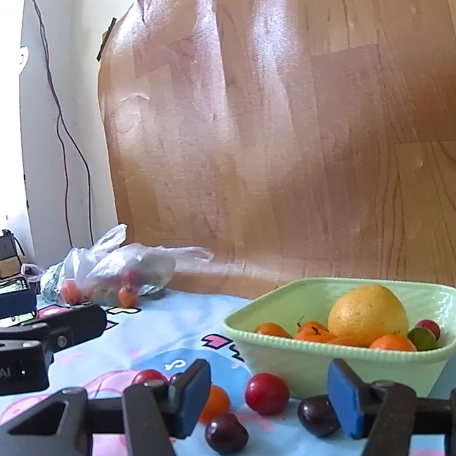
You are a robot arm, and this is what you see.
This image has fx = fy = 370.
Query: If every pixel's y were replaced by height minus y, which side would the pale green square bowl near 393,368 land on, right or left? Format: JSON
Result: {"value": "right"}
Query: If the camera wanted to lean toward the pale green square bowl near 393,368, which way would it lean, left or right? Format: JSON
Result: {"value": "right"}
